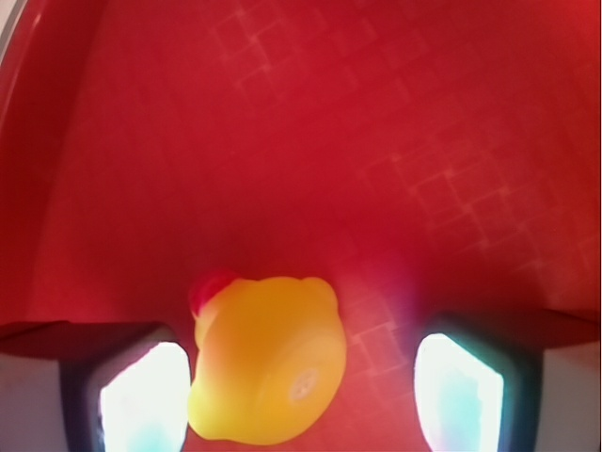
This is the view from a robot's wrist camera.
Q1. how far away is the surface at (182,87) from the surface at (451,171)
A1. Around 8.1 centimeters, point to point.

Q2. how far away is the surface at (182,87) from the camera in this shot
A2. The depth is 9.3 centimeters.

Q3. What's the range from the camera to the surface at (434,171)?
A3. 8.1 centimeters or so.

Q4. What's the distance between the surface at (86,308) and the surface at (434,171)?
A4. Straight line: 11.8 centimeters.

Q5. Depth of the surface at (86,308) from the viewer?
A5. 10.2 centimeters or so.

Q6. Find the distance between the surface at (365,370) and the camera.
A6. I'd estimate 8.6 centimeters.

Q7. depth of the surface at (376,41)
A7. It's 8.2 centimeters away.

Q8. What distance separates the surface at (250,70) from the camera?
A8. Depth: 8.9 centimeters.

